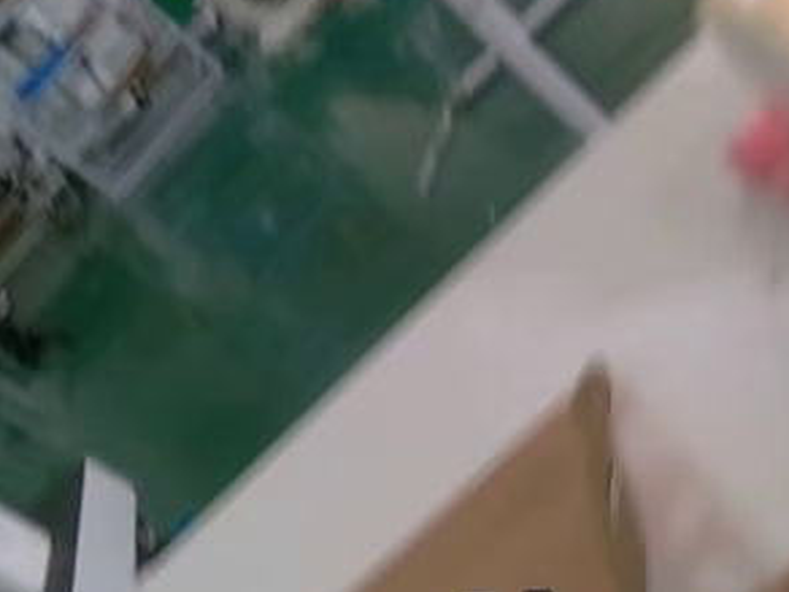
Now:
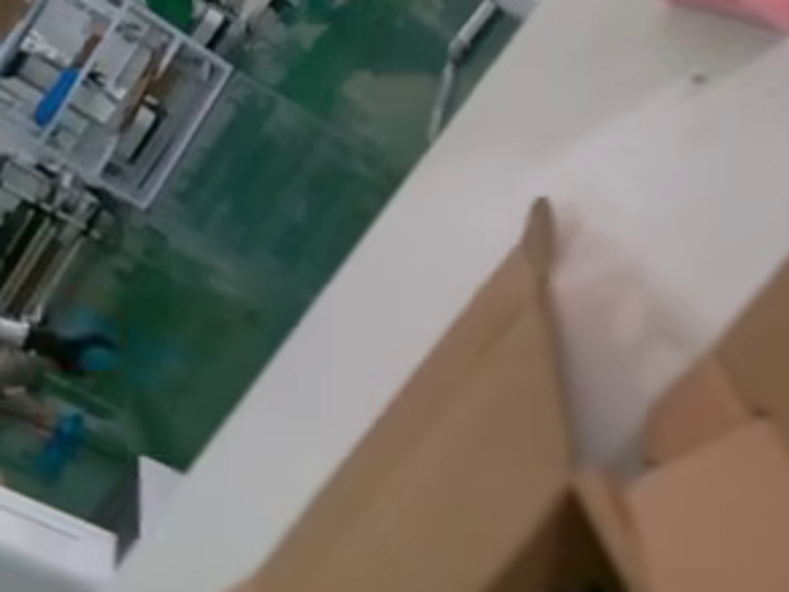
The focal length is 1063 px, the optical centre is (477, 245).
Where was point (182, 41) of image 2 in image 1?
[179, 37]
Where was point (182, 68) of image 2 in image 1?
[176, 65]
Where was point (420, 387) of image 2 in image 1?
[451, 527]
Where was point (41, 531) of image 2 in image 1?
out of view
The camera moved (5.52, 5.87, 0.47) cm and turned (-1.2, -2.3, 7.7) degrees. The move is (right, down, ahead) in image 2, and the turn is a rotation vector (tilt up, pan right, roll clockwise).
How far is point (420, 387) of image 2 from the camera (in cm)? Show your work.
Match in image 1: (451, 527)
Lens distortion: small
Without the rotation = (451, 527) rotated by (1.2, 2.3, -7.7) degrees = (530, 502)
Disparity in y = 502 - 387 = 115 px
Pixels from centre = 502 - 245 = 257 px
Depth = (focal length * move down - pixels from centre * move ahead) / disparity = (1063 * 5.87 - 257 * 0.47) / 115 = (6239.81 - 120.79) / 115 = 6119.02 / 115 = 53.2 cm
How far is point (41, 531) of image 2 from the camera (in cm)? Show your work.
Match in image 1: out of view, so can't triangulate
Depth by eye: about 221.6 cm
